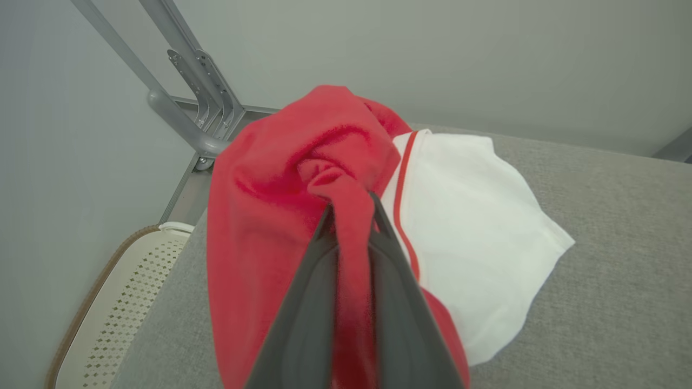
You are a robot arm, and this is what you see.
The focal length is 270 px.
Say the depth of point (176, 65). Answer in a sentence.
The distance between the camera and point (176, 65) comes out to 49.9cm.
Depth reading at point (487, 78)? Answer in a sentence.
From where the picture was taken, point (487, 78) is about 42.8cm away.
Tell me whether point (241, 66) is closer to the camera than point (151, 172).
No
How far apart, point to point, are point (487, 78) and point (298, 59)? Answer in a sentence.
The direct distance between point (487, 78) and point (298, 59) works out to 33.1cm.
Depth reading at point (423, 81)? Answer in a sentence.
Point (423, 81) sits 46.3cm from the camera.
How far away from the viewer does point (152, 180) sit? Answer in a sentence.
In camera coordinates, point (152, 180) has a depth of 45.4cm.
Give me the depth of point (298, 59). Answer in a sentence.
Along the camera's viewing axis, point (298, 59) is 48.4cm out.
